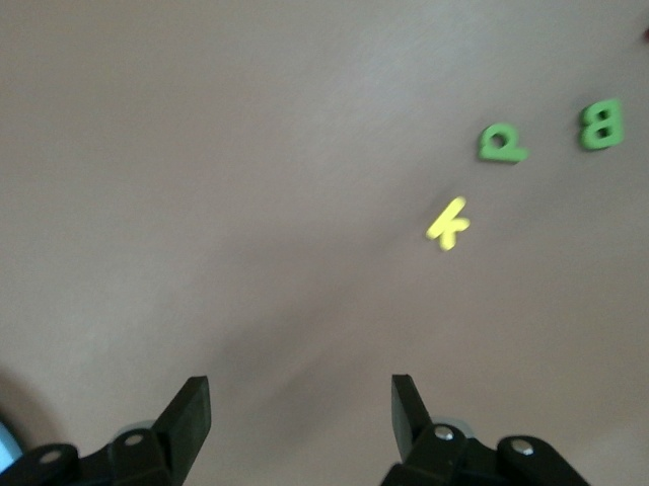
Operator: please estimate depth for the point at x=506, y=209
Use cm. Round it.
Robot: 28 cm
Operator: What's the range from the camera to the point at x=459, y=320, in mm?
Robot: 297 mm
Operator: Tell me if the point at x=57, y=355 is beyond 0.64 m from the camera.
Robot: no
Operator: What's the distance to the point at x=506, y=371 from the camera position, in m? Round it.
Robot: 0.30 m
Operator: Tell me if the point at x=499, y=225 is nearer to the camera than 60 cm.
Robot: yes
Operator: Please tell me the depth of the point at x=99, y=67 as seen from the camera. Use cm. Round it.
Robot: 27 cm
